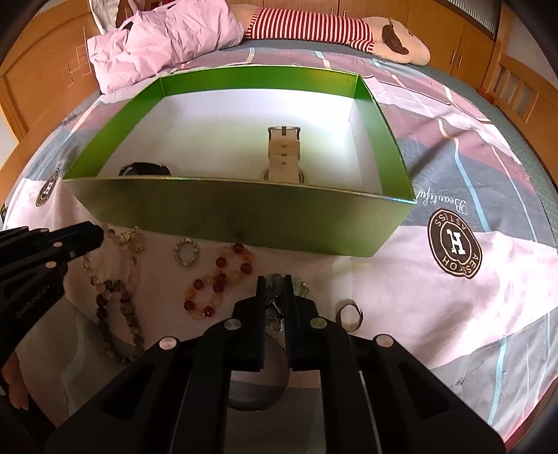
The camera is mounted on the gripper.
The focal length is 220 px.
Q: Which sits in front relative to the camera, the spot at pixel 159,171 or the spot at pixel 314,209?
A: The spot at pixel 314,209.
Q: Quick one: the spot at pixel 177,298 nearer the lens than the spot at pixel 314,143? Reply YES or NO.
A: YES
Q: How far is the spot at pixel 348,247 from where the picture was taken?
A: About 14.9 cm from the camera.
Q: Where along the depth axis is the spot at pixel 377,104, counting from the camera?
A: Roughly 15.6 cm.
